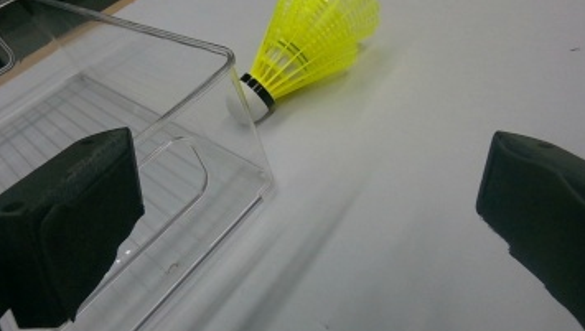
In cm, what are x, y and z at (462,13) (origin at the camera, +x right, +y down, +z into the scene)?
(12.5, -11.2, 26.2)

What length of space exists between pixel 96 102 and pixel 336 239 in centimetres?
23.3

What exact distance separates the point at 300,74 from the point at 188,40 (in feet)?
0.28

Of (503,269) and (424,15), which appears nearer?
(503,269)

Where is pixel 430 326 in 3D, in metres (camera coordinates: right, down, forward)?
(0.050, 0.058, 0.131)

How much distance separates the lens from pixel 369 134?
201 mm

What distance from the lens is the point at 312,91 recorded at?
0.24 metres

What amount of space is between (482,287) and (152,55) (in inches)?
7.20

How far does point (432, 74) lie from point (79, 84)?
11.45 inches

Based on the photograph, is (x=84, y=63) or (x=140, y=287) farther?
(x=84, y=63)

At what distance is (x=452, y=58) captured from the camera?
23.0cm

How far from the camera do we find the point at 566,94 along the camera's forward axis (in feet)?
0.63

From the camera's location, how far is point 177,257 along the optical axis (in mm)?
171

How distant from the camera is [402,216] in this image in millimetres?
163

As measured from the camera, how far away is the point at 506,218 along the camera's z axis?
3.08 inches

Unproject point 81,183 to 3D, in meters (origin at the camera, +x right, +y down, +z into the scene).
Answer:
(-0.041, 0.003, 0.067)

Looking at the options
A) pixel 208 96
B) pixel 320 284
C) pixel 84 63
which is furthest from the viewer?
pixel 84 63

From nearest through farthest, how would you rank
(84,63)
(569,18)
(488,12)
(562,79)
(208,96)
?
(208,96), (562,79), (569,18), (488,12), (84,63)

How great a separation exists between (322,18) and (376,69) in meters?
0.05

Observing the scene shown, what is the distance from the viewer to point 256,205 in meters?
0.18

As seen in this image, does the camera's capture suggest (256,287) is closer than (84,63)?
Yes

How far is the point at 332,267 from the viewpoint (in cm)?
15.4
